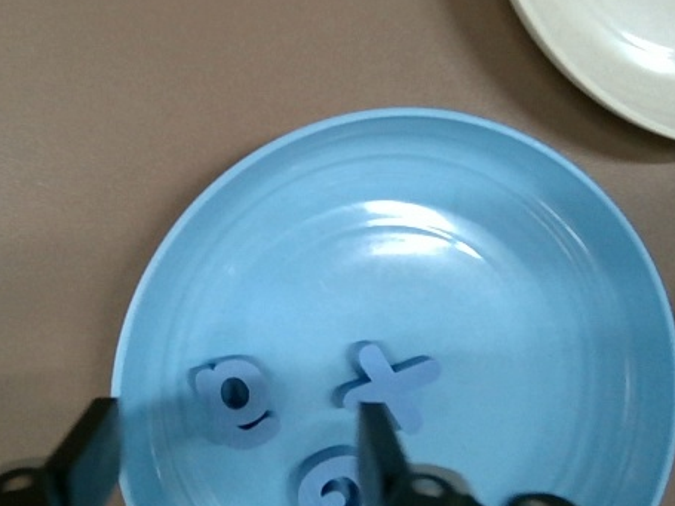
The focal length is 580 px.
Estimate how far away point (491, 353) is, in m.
0.22
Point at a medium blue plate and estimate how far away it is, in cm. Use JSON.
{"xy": [285, 218], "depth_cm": 20.5}
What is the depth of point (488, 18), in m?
0.22
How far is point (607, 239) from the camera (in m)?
0.20
